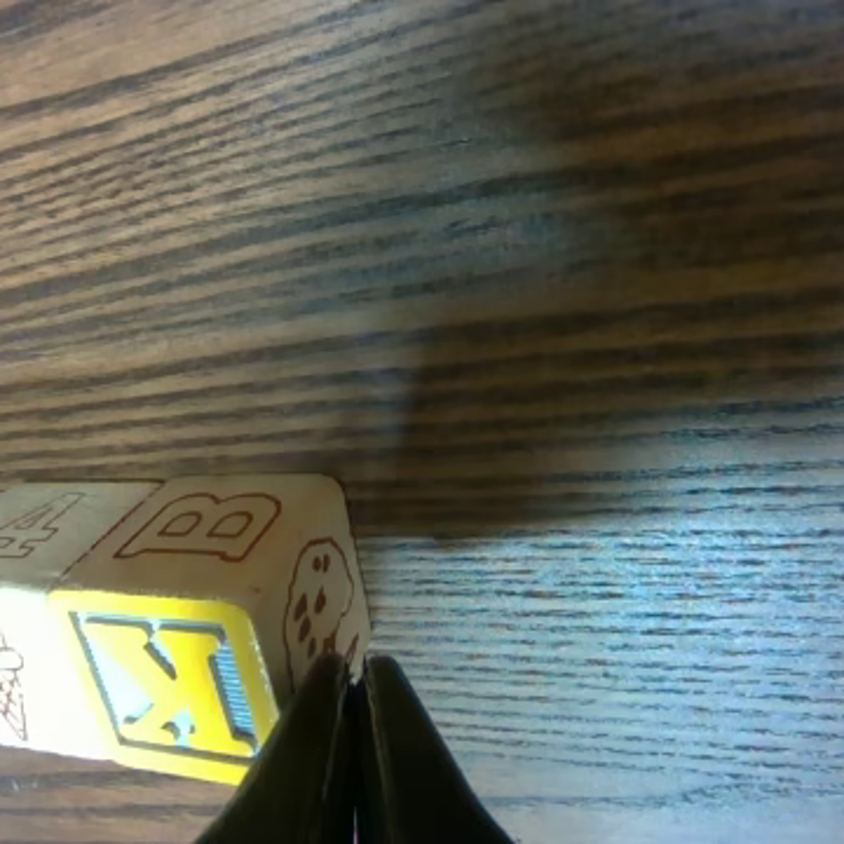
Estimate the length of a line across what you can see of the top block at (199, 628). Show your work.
True span ≈ 4.5 cm
Endpoints: (96, 732), (338, 490)
Apparent span = sqrt((338 - 96)^2 + (732 - 490)^2) = 342 px
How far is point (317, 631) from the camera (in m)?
0.098
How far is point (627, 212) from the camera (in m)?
0.082
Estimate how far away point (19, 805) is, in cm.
17.8
